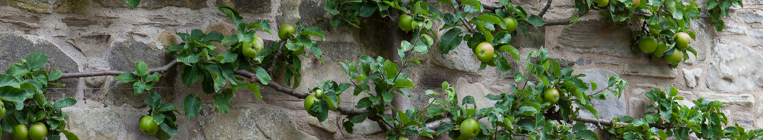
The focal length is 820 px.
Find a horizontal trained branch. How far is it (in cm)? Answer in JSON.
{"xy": [237, 72], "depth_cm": 228.1}
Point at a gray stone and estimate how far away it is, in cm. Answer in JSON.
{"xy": [594, 37], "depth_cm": 286.3}
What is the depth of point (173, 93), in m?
2.338
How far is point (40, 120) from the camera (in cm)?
212.3
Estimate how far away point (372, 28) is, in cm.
257.3
